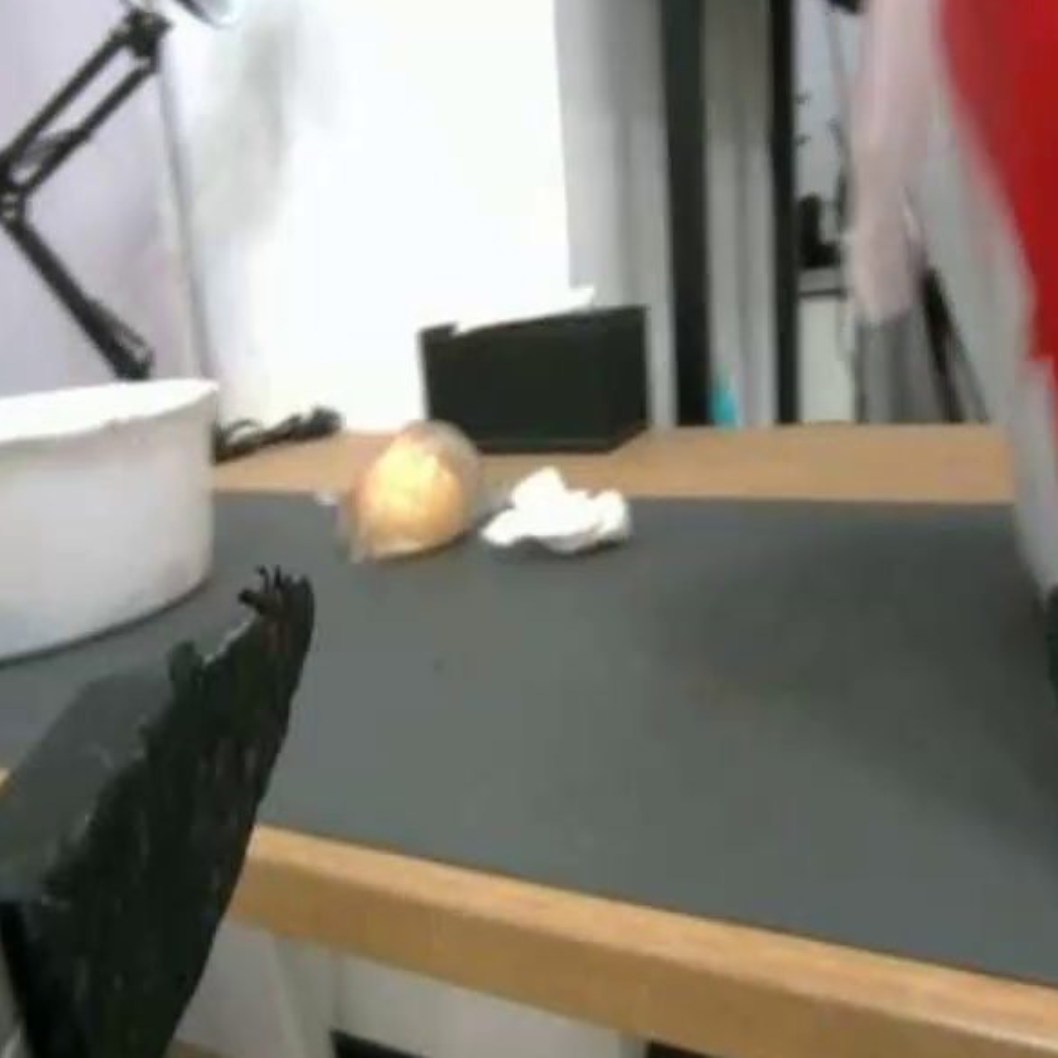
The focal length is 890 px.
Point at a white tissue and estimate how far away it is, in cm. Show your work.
Position in the image: (550, 514)
Edges: (554, 550), (561, 480)
Span in the image = √((561 − 554)² + (550 − 480)²) = 70 px
Actual span ≈ 4.5 cm
Depth = focal length × actual span ÷ span in the image = 890 × 4.5 ÷ 70 = 57.2 cm
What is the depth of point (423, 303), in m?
1.014
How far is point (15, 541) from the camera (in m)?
0.455
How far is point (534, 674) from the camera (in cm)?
38.9
